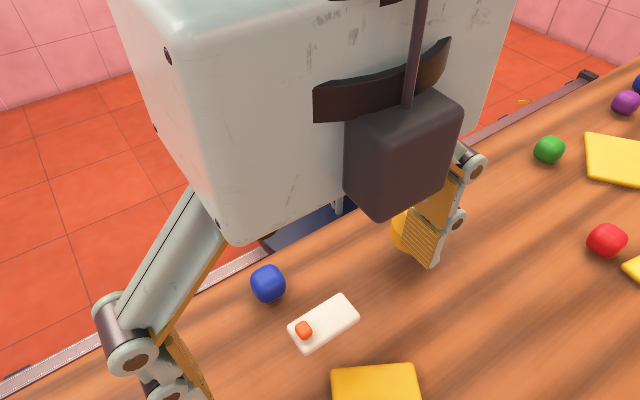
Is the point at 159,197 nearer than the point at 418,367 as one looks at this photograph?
No

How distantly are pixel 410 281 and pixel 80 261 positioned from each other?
3.887 ft

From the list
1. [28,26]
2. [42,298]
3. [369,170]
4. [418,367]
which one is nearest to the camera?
[369,170]

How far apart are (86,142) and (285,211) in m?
1.760

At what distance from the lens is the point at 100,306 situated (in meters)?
0.192

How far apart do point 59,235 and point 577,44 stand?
7.874ft

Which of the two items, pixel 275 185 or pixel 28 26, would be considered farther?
pixel 28 26

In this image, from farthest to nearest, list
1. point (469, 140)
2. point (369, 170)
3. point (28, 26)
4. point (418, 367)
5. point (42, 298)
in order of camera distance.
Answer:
point (28, 26), point (469, 140), point (42, 298), point (418, 367), point (369, 170)

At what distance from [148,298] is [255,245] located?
1117 millimetres

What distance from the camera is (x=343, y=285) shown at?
37.7 cm

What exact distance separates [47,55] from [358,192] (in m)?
2.079

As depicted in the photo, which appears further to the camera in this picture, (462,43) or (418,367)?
(418,367)

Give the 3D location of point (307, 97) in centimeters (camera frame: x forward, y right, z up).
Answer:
(11.5, -0.3, 2.8)

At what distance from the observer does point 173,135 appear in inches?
5.51

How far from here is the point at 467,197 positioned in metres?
0.449

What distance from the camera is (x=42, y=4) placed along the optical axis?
5.403 feet

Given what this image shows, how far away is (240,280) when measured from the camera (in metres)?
0.382

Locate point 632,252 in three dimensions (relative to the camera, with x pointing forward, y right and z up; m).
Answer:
(0.397, 0.295, -0.050)

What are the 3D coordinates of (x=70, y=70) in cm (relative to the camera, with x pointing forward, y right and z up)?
(184.5, -109.4, 56.8)

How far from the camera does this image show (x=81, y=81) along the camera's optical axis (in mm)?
1898

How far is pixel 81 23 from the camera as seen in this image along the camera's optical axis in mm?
1761

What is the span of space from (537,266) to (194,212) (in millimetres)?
340

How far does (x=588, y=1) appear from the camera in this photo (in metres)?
1.966
